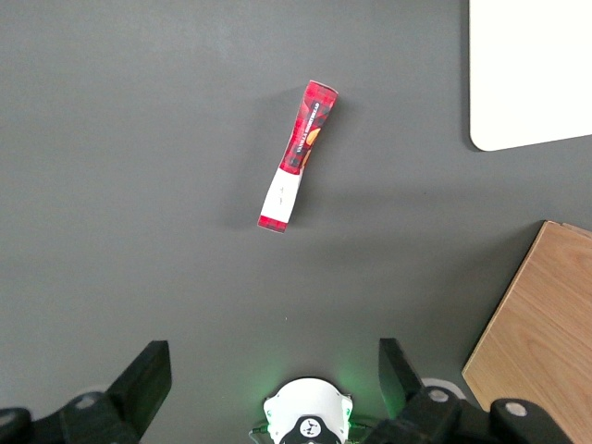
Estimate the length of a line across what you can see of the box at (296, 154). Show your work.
Real span ≈ 23.8 cm
Edges: (268, 228), (324, 85)
Apparent span = √((324 − 268)² + (228 − 85)²) = 154 px
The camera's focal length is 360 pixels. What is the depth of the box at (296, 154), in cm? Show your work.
Distance = focal length × real span ÷ apparent span = 360 × 23.8 ÷ 154 = 55.6 cm
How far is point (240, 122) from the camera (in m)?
0.558
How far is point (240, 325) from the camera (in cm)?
68.3
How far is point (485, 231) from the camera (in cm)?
62.3
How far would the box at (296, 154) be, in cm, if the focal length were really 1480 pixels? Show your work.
Distance = focal length × real span ÷ apparent span = 1480 × 23.8 ÷ 154 = 228.7 cm
